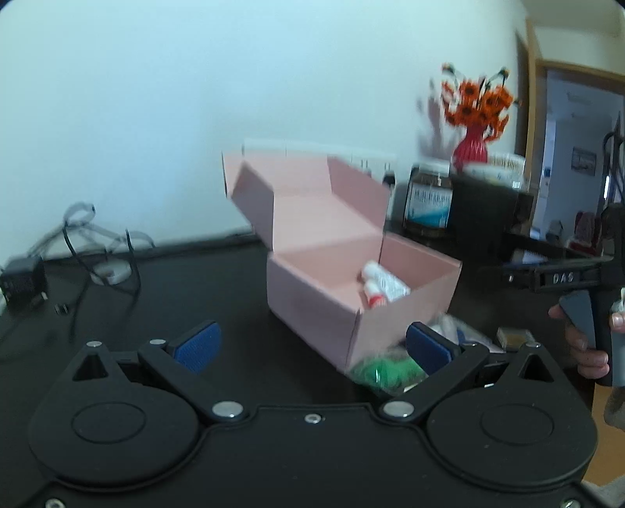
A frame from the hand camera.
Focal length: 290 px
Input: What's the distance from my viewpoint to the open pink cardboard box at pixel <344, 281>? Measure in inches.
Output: 13.7 in.
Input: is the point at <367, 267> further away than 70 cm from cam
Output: Nope.
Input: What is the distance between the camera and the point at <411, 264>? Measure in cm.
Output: 34.4 cm.
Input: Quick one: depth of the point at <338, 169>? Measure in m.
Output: 0.432 m.
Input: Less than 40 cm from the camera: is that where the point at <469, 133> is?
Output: Nope.
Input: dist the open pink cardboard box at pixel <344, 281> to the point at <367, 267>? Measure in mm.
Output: 35 mm.
